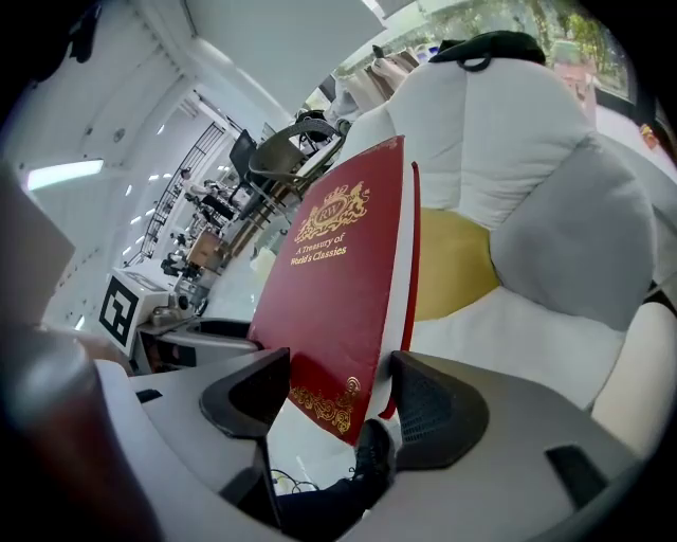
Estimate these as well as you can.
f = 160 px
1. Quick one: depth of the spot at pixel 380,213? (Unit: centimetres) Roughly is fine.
10 cm
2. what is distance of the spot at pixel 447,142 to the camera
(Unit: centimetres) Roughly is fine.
26 cm
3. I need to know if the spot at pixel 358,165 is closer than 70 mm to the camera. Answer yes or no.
No
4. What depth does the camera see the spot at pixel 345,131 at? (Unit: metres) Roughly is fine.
0.76 m
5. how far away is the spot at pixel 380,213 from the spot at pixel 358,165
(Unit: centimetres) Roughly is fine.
7 cm
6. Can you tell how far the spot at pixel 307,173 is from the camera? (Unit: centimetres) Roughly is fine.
71 cm
